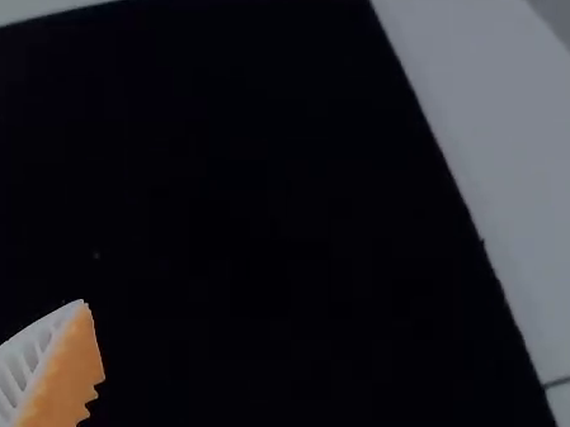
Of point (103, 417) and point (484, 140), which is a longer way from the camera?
point (484, 140)
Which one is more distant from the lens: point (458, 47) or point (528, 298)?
point (458, 47)
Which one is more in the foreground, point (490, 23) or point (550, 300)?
point (550, 300)
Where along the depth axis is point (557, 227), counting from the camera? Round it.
approx. 18 in
